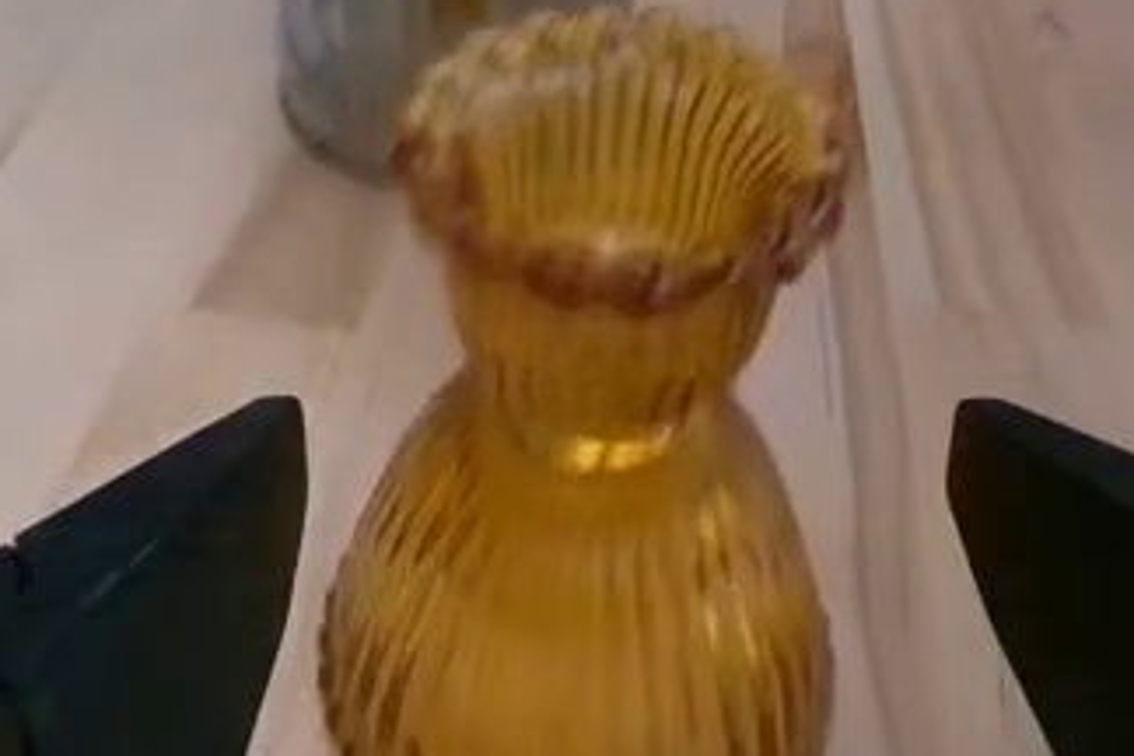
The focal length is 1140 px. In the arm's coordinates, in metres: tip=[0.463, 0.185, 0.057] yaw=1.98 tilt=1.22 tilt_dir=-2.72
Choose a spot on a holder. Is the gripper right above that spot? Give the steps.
Holder: at (593, 495)
Going straight down, the gripper lands at: (652, 437)
Error right in the image ≈ -0.006 m
Error up in the image ≈ -0.001 m
Image right, in the arm's axes = (cos(yaw), sin(yaw)) = (cos(1.98), sin(1.98)) = (-0.398, 0.917)
Image up, in the arm's axes = (-sin(yaw), cos(yaw)) = (-0.917, -0.398)
Move = error right · image right + error up · image up = -0.006 · (-0.398, 0.917) + (-0.001) · (-0.917, -0.398) = (0.003, -0.005) m
Target = tip + move = (0.463, 0.185) + (0.003, -0.005) = (0.466, 0.180) m
Length of the move = √(0.003² + (-0.005)²) = 0.006 m
Lined up (within 0.02 m)? 0.006 < 0.02, so yes
